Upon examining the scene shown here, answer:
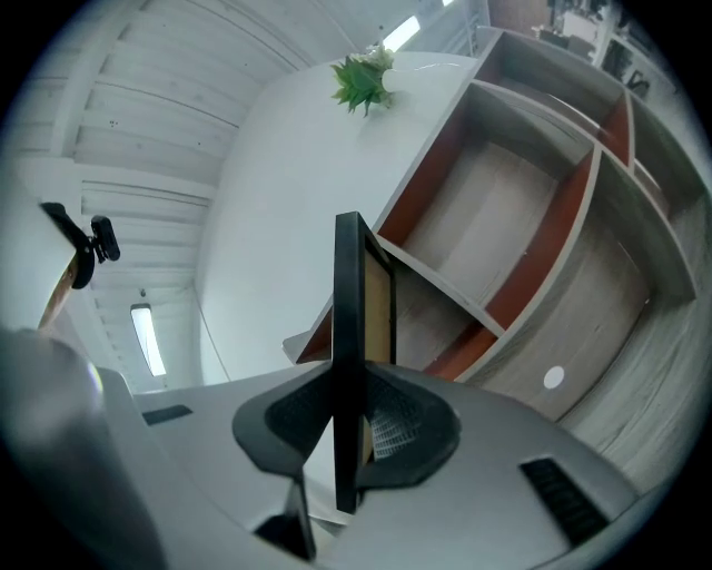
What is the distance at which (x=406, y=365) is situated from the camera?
339 millimetres

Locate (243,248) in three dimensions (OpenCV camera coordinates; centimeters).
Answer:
(-54.0, -16.1, 71.5)

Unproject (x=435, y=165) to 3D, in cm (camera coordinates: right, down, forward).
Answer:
(13.1, -19.1, 22.7)

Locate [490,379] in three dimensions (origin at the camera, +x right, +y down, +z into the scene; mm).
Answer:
(267, 192, 253)

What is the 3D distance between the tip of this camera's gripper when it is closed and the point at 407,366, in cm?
29.5

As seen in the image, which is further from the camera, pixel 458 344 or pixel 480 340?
pixel 458 344

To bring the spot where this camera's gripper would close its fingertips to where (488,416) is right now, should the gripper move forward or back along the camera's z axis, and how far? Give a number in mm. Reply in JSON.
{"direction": "back", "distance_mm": 66}

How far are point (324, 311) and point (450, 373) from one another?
0.222 m

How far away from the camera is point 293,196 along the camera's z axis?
1.703 ft

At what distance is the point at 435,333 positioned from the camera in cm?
31.1

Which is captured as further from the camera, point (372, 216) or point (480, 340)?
point (372, 216)

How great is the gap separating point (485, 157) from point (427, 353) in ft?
1.372

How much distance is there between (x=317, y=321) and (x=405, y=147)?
1.410 ft

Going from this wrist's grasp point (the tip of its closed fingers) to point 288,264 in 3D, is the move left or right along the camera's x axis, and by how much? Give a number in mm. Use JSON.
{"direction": "left", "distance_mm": 214}

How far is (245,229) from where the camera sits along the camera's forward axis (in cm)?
70.5

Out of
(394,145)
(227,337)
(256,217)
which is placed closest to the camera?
(394,145)

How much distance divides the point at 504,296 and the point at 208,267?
161.8 centimetres

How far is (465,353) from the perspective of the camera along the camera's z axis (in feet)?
0.685

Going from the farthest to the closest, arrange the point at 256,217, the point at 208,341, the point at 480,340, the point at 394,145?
the point at 208,341, the point at 256,217, the point at 394,145, the point at 480,340

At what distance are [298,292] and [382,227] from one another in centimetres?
36.9

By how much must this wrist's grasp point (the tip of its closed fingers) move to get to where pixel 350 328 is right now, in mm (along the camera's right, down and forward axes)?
(4, -24, -4)

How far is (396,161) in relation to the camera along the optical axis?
0.338 metres

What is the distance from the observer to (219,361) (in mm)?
1039

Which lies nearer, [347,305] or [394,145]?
[347,305]

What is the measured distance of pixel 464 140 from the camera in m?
0.242

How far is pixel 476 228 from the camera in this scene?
265mm

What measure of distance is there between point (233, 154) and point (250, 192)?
26.42 inches
